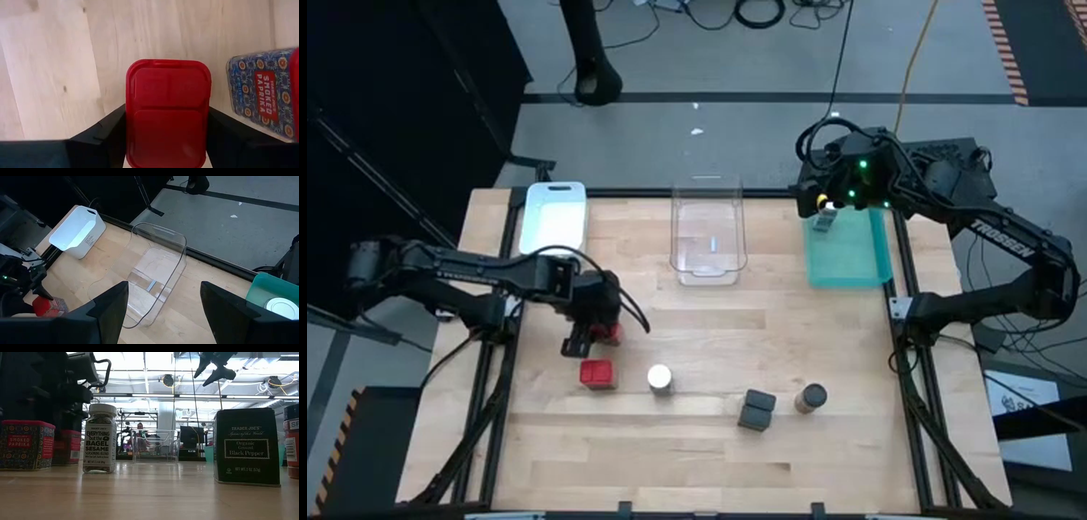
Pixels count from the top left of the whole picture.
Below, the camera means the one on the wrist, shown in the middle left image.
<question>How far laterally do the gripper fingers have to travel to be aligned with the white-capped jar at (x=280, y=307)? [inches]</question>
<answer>7.9 inches right</answer>
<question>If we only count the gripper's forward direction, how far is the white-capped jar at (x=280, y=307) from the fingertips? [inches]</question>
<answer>4.2 inches</answer>
